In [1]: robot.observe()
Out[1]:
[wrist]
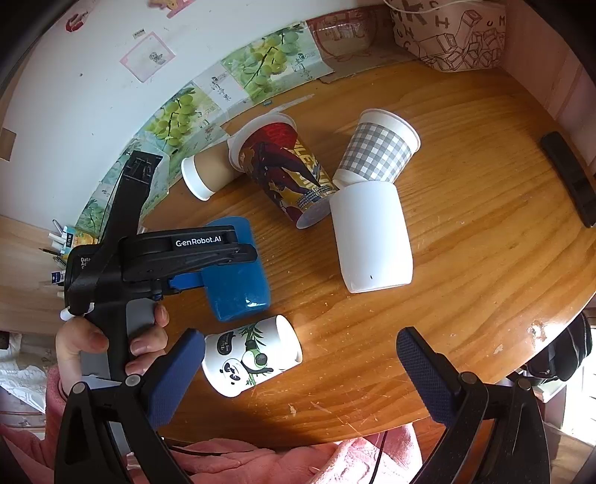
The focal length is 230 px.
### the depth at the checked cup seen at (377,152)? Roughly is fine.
18 cm

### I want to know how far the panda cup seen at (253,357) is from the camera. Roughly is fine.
19 cm

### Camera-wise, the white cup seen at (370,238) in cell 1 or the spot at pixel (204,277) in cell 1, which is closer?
the white cup seen at (370,238) in cell 1

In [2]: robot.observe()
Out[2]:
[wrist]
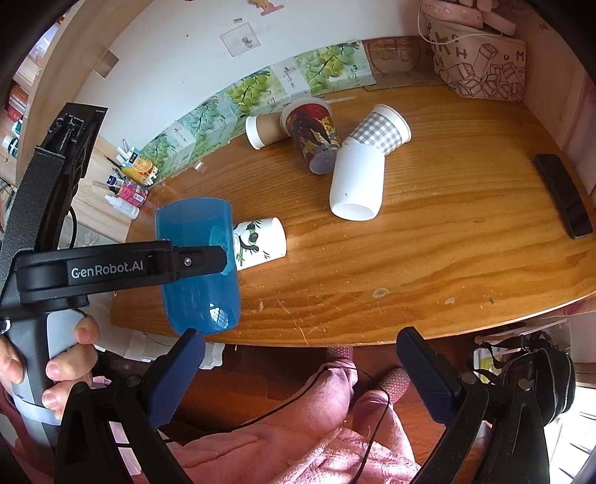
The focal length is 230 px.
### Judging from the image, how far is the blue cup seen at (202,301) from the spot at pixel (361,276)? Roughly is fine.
18 cm

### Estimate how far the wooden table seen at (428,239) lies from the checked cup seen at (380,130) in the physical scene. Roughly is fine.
15 cm

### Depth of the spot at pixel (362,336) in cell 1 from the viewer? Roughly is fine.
22 cm

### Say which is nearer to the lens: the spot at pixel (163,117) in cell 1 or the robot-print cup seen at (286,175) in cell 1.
the robot-print cup seen at (286,175) in cell 1

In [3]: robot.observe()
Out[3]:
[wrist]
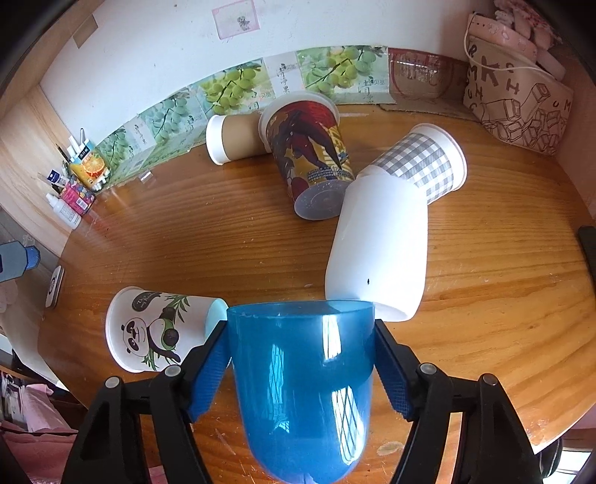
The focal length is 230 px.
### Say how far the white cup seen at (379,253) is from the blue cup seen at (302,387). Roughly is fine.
8 cm

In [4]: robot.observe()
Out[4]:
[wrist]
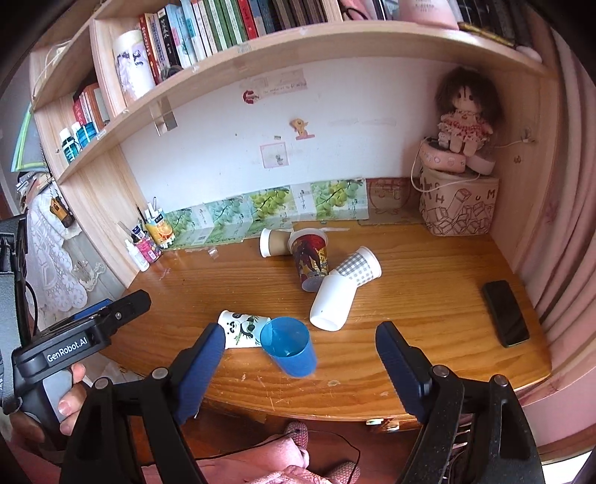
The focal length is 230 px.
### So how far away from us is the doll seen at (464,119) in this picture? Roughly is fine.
34 cm

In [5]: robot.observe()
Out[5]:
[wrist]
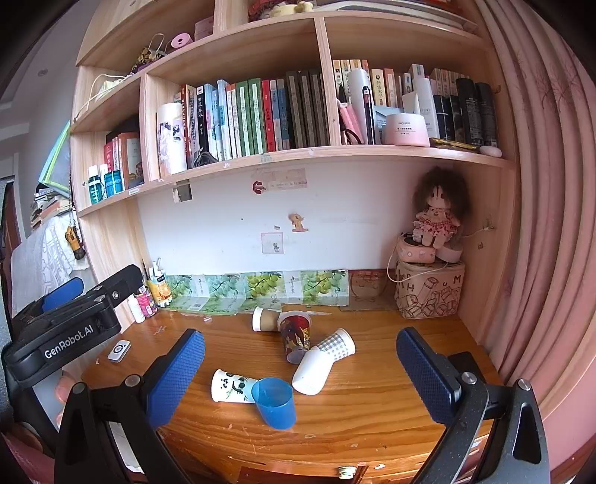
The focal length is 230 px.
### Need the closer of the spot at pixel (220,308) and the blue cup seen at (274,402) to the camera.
the blue cup seen at (274,402)

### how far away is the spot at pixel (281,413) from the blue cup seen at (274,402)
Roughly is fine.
5 cm

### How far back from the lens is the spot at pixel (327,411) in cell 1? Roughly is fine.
21 cm

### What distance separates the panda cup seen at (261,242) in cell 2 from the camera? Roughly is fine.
27 cm

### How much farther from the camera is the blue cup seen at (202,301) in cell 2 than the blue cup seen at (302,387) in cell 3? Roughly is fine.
7 cm

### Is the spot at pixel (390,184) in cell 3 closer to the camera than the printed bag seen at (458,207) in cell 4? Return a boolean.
true

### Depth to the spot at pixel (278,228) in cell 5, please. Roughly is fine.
71 cm

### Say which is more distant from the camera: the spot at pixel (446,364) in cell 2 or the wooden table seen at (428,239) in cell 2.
the wooden table seen at (428,239) in cell 2

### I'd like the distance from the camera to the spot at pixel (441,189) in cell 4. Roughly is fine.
43 cm

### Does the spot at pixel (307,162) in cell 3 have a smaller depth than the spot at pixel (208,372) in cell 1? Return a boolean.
true

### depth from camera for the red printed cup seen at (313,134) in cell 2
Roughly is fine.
29 cm

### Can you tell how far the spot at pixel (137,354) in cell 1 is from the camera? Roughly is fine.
11 cm

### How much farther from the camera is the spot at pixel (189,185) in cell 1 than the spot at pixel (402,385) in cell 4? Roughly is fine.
19 cm

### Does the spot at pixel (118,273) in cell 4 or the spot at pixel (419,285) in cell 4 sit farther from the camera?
the spot at pixel (118,273) in cell 4

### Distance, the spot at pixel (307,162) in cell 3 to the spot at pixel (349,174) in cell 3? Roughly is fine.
3 cm

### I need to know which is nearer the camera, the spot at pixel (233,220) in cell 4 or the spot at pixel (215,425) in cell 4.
the spot at pixel (233,220) in cell 4

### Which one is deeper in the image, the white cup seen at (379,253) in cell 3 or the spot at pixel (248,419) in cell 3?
the white cup seen at (379,253) in cell 3

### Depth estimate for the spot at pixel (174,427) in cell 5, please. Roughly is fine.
33 cm

